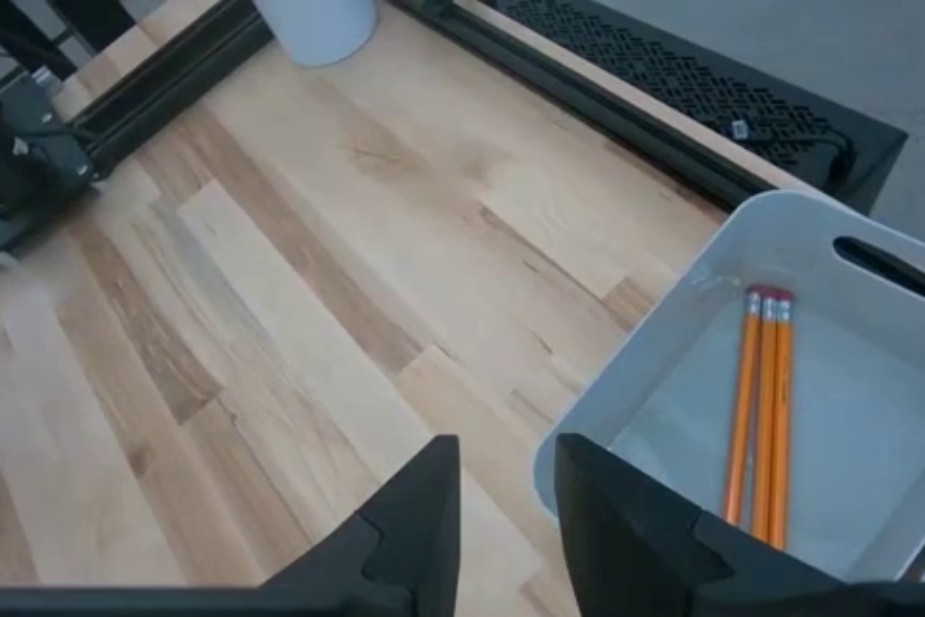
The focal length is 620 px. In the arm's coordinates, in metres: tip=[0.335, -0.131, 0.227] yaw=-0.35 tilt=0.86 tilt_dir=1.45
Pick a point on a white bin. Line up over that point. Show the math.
White bin: pixel (920, 370)
Where the gripper would land: (591, 591)
Gap right in the picture ≈ 0.176 m
Gap up in the picture ≈ 0.099 m
Picture right, in the arm's axes = (cos(yaw), sin(yaw)) = (cos(-0.35), sin(-0.35)) = (0.939, -0.343)
Picture up, in the arm's axes = (-sin(yaw), cos(yaw)) = (0.343, 0.939)
Move = gap right * picture right + gap up * picture up = 0.176 * (0.939, -0.343) + 0.099 * (0.343, 0.939) = (0.199, 0.033) m
Target = tip + move = (0.335, -0.131) + (0.199, 0.033) = (0.534, -0.098) m
Length of the move = sqrt(0.199^2 + 0.033^2) = 0.202 m
Lined up to begin with (within 0.02 m)? 0.202 >= 0.02, so no
